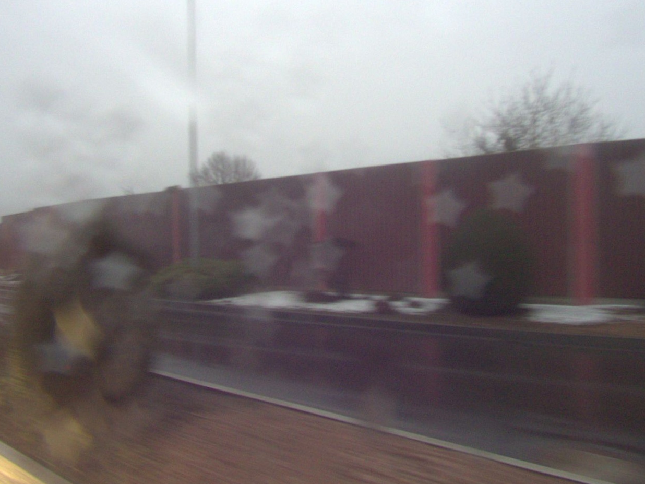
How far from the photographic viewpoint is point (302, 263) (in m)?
13.7

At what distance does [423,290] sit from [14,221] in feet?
78.2

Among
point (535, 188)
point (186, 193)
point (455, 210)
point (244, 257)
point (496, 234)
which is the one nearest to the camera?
point (496, 234)

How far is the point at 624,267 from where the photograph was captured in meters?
9.70

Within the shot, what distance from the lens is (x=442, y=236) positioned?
11.4 m

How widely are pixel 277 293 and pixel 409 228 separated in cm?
352

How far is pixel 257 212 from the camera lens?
42.8 ft

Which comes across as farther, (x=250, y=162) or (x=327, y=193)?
(x=250, y=162)

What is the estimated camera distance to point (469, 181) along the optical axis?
11.1 metres

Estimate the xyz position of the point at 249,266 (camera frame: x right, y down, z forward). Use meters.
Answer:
(-1.89, 0.62, 13.38)

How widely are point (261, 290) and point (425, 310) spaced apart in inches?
196

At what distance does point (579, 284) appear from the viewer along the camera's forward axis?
32.9 ft

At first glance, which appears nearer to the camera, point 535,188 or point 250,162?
point 535,188

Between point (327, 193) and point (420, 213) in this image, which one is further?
point (327, 193)

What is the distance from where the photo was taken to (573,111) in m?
9.88

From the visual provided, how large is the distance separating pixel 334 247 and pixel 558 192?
14.9ft

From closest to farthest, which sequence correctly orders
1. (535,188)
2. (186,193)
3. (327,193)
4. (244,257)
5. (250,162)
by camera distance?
1. (535,188)
2. (327,193)
3. (244,257)
4. (186,193)
5. (250,162)

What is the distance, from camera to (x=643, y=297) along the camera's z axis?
9608mm

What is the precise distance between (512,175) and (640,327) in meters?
3.96

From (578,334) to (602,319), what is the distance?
27.8 inches

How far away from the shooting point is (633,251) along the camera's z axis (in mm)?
9602

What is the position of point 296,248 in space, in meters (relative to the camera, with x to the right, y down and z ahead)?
(-0.69, 0.16, 13.79)

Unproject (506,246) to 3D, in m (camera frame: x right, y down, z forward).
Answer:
(3.05, 0.07, 8.86)
